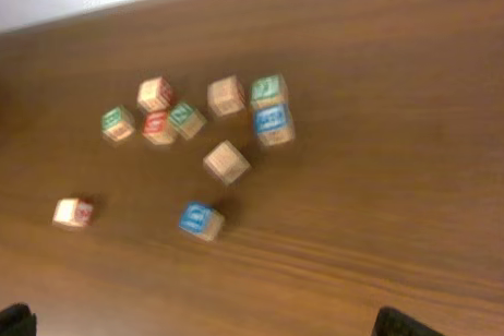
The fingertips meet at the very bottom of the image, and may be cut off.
### distance left right from fingers to the red-faced cube near (155, 96) in cm? Format: JSON Count right as positive.
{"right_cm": -6.6}

### fingertips to the red-faced cube near (155, 96), forward component along the tool axis only in cm? Format: JSON
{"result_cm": 41.5}

